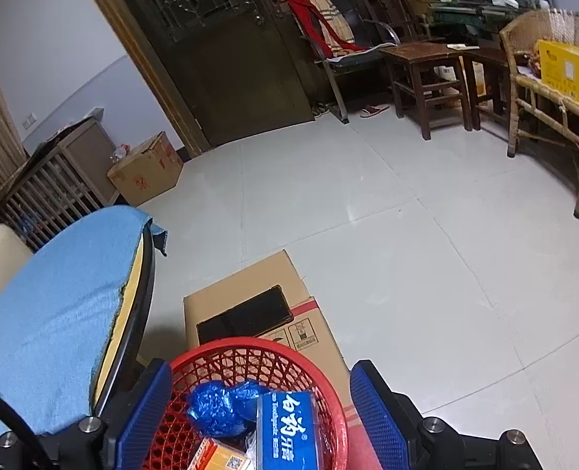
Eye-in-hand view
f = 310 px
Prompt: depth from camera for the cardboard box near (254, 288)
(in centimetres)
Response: 55.6 cm

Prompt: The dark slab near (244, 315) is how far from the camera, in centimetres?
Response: 51.3 cm

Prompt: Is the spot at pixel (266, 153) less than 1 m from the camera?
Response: No

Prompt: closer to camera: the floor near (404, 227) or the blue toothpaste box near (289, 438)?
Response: The blue toothpaste box

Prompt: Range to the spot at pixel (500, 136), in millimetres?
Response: 1411 mm

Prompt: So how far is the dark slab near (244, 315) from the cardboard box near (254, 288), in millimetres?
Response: 61 mm

